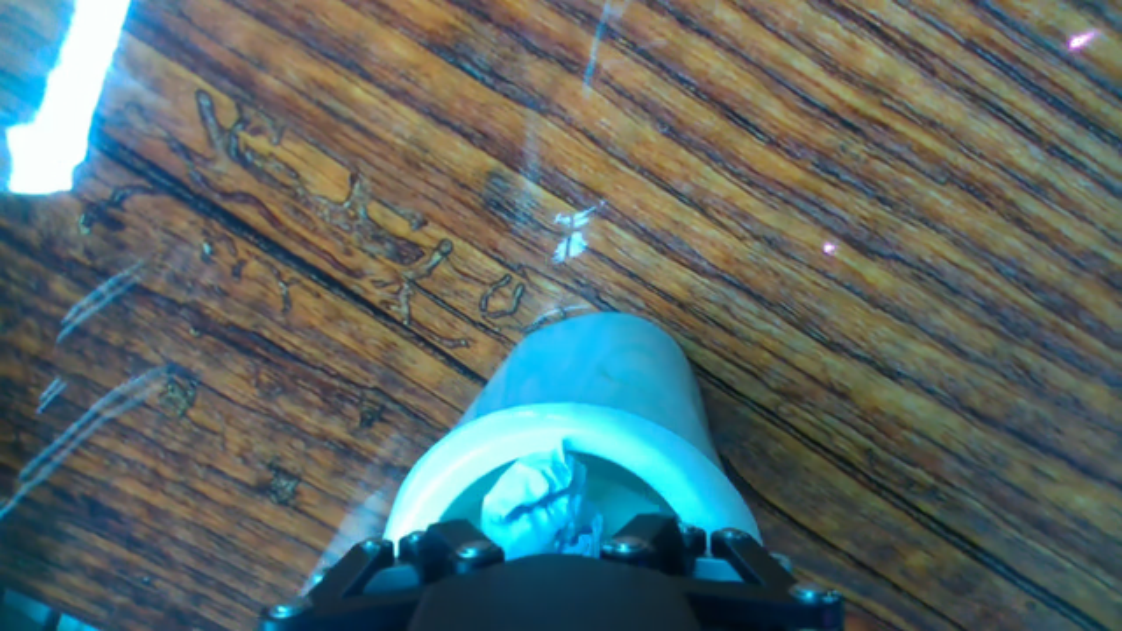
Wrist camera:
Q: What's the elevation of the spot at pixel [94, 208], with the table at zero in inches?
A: 0.0 inches.
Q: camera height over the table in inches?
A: 13.6 inches.
